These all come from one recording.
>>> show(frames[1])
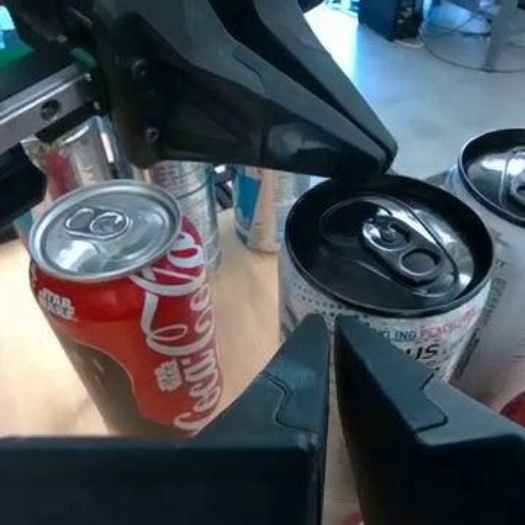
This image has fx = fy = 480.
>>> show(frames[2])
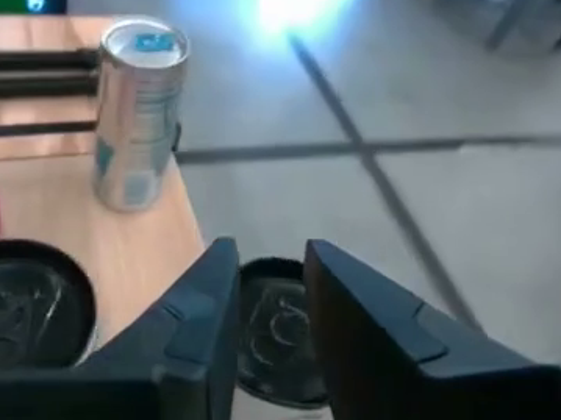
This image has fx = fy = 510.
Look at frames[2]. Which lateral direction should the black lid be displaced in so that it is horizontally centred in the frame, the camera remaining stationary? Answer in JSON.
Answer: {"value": "right"}
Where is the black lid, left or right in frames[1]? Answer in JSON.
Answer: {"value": "right"}
